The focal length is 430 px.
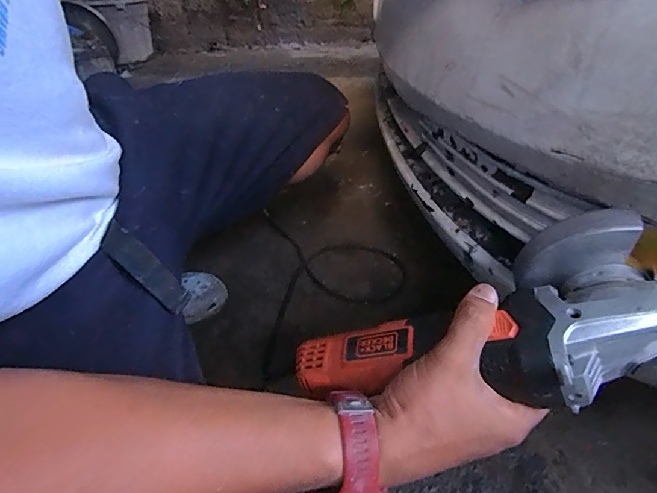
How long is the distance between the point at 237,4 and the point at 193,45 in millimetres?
352

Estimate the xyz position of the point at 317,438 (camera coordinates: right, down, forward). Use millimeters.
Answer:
(-7, 111, 246)

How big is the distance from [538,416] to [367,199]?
80.3cm

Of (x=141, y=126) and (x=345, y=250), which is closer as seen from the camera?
(x=141, y=126)

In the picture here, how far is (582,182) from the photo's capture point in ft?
0.99

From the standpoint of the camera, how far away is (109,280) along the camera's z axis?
355mm

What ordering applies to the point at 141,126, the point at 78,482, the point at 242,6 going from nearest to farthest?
the point at 78,482, the point at 141,126, the point at 242,6

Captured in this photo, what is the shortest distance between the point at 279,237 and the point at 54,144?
63.7cm

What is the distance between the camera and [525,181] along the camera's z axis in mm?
372

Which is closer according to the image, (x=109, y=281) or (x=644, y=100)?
(x=644, y=100)

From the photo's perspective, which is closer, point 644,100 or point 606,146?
point 644,100

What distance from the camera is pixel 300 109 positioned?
559mm

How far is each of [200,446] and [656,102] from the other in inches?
12.51

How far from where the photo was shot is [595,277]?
27.8 cm

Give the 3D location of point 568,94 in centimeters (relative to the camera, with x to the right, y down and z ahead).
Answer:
(16.1, -10.2, 28.5)

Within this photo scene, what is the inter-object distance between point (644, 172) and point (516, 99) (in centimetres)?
10.2

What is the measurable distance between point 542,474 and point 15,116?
64.1 centimetres

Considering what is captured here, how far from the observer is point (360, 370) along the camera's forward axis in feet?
1.06

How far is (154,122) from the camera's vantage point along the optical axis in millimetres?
484

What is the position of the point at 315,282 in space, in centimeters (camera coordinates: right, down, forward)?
(-2.5, 6.9, 82.6)

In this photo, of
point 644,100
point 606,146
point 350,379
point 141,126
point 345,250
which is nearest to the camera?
point 644,100

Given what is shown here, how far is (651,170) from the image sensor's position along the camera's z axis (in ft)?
0.85

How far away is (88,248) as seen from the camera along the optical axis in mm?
361
